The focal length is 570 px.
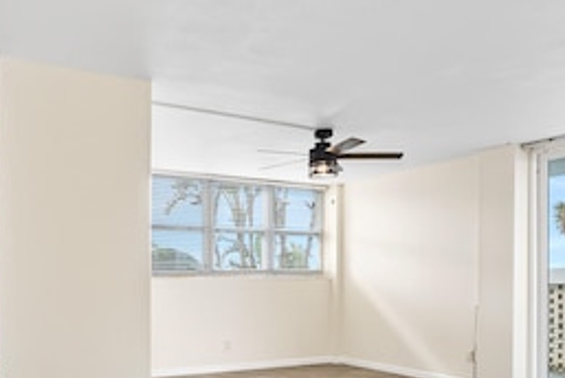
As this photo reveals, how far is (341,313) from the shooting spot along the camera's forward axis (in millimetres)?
8460

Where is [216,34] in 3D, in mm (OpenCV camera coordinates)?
(-415, -867, 3463)

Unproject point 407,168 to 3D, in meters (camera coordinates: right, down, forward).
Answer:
(1.51, -0.19, 7.72)

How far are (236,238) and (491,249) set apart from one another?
3.12 metres

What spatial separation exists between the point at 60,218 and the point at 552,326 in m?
5.21

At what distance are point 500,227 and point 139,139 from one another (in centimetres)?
421

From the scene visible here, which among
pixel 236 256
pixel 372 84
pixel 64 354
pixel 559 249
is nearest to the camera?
pixel 64 354

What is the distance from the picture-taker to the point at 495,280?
645cm

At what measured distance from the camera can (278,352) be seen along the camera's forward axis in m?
7.81

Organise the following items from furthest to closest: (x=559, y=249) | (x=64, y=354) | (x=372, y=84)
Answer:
1. (x=559, y=249)
2. (x=372, y=84)
3. (x=64, y=354)

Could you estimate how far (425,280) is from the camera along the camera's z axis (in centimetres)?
733

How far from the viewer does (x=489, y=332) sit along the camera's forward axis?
643 cm

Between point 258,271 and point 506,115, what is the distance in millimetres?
3764

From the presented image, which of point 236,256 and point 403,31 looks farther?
point 236,256

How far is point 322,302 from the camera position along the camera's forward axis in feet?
27.5

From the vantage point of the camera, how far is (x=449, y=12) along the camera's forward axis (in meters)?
3.40

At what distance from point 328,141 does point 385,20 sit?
2307 mm

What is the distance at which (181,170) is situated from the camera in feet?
23.8

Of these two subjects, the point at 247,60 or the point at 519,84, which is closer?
the point at 247,60

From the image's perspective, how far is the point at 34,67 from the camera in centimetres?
363

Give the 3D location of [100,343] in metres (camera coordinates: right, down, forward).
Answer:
(-1.25, 1.05, 3.59)

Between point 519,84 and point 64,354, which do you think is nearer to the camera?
point 64,354

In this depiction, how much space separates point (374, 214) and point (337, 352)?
2111 mm
